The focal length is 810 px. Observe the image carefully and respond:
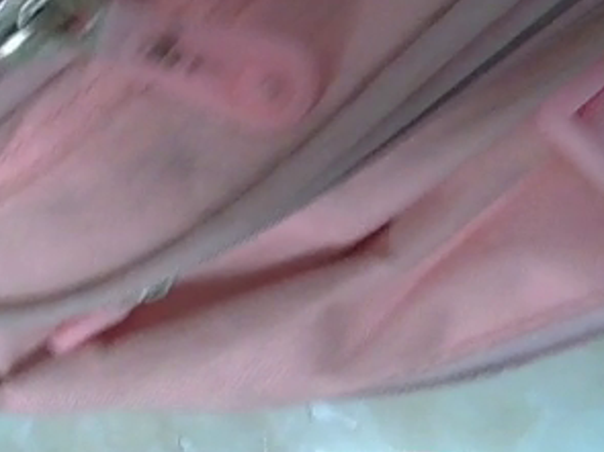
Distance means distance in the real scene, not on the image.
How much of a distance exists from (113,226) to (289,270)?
35 mm

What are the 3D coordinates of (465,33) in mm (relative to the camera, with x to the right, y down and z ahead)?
(22, -26, 111)

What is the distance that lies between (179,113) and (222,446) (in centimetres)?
14.9

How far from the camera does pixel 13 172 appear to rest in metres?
0.128

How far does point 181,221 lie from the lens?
0.421ft

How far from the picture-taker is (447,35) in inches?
4.37

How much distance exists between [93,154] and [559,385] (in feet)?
0.391

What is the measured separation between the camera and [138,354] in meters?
0.165

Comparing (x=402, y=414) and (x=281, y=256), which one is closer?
(x=281, y=256)

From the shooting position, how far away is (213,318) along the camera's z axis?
0.156 m

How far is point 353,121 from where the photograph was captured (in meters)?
0.116

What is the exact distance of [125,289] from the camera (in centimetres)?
13.6

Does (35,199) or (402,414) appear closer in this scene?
(35,199)

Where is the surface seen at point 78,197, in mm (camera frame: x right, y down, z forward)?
(-37, -5, 130)

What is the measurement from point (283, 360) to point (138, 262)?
1.44 inches

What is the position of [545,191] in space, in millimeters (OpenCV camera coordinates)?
(39, -6, 135)

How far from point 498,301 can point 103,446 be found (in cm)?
17.3

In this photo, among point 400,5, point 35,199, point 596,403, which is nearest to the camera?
point 400,5

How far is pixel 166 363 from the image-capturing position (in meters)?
0.162

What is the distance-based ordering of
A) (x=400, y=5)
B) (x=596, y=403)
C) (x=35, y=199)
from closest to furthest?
(x=400, y=5), (x=35, y=199), (x=596, y=403)

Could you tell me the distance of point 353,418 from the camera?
8.57 inches

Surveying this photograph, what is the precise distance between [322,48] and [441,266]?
0.049m

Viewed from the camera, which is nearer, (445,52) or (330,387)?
(445,52)
